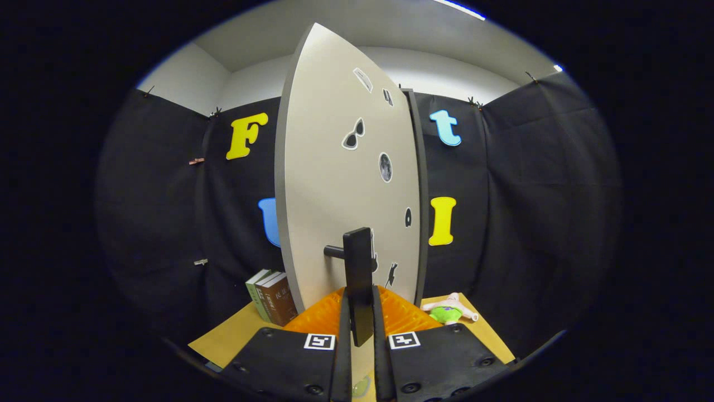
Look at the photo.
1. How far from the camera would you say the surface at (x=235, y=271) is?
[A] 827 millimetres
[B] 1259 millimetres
[A]
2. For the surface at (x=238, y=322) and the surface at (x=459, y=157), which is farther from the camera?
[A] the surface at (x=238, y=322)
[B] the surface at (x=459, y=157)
[B]
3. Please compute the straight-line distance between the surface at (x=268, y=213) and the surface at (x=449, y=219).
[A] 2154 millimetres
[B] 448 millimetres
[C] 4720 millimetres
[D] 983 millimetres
[D]
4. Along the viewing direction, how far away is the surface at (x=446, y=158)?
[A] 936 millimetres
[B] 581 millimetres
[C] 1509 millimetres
[A]
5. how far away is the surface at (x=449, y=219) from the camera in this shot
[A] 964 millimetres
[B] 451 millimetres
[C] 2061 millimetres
[A]
